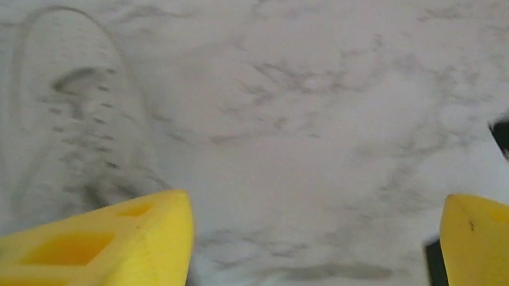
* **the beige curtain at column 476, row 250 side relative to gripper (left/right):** Not in frame.
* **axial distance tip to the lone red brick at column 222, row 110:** Not found.
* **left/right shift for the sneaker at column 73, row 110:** Left: 15.4 cm.
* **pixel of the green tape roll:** Not in view.
